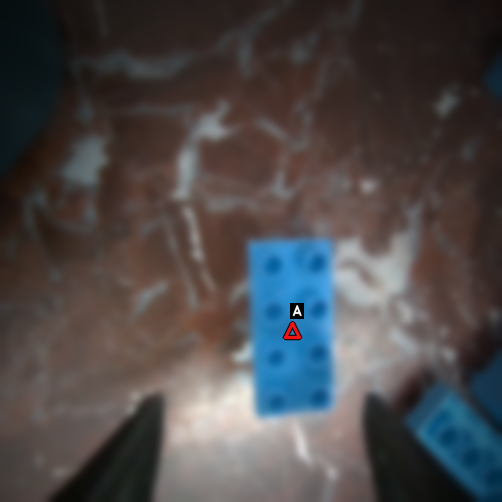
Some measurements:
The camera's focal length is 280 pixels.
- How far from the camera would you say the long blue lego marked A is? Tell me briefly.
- 0.106 m from the camera.
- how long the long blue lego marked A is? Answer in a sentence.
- It's about 0.062 m long.
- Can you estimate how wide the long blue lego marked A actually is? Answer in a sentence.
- That'd be about 0.032 m.
